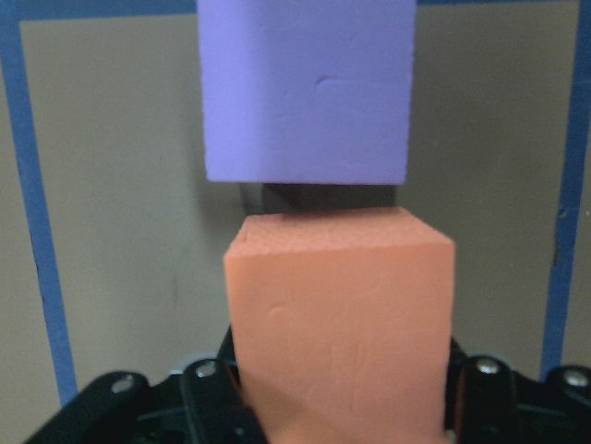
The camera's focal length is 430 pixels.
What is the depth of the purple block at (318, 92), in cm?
12.0
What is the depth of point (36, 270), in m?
0.200
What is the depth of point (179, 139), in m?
0.187
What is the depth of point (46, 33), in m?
0.177
